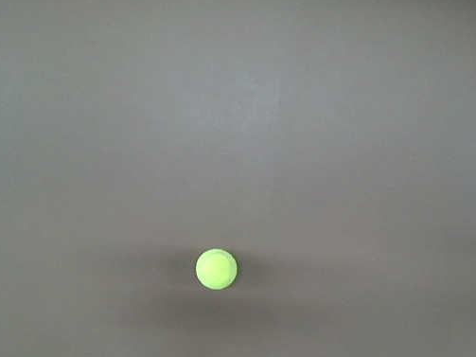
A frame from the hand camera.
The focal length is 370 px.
required jaw opening for the tennis ball:
0.068 meters
camera depth of the tennis ball:
0.571 meters
